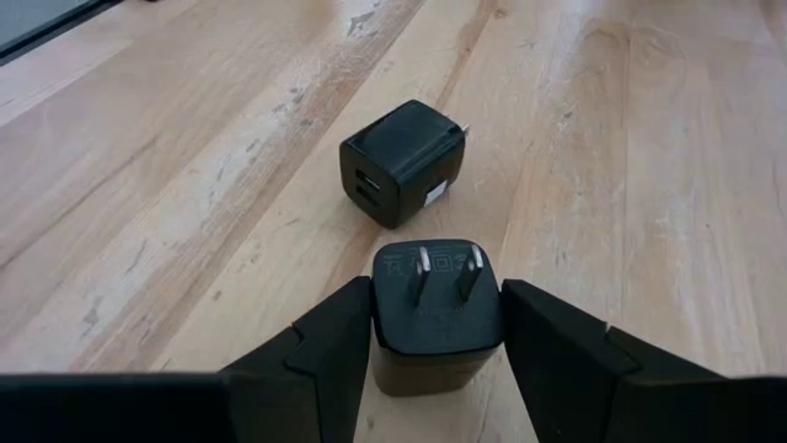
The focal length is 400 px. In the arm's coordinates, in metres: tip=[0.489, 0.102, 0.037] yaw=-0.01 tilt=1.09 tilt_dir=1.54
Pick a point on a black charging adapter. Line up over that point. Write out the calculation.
Black charging adapter: at (437, 309)
Going straight down, the gripper lands at: (431, 294)
Error right in the image ≈ 0.000 m
Error up in the image ≈ -0.010 m
Image right, in the arm's axes = (cos(yaw), sin(yaw)) = (cos(-0.01), sin(-0.01)) = (1.000, -0.010)
Image up, in the arm's axes = (-sin(yaw), cos(yaw)) = (0.010, 1.000)
Move = error right × image right + error up × image up = 0.000 × (1.000, -0.010) + (-0.010) × (0.010, 1.000) = (0.000, -0.010) m
Target = tip + move = (0.489, 0.102) + (0.000, -0.010) = (0.489, 0.092) m
Length of the move = √(0.000² + (-0.010)²) = 0.010 m
Lined up before moving (within 0.02 m)? 0.010 < 0.02, so yes
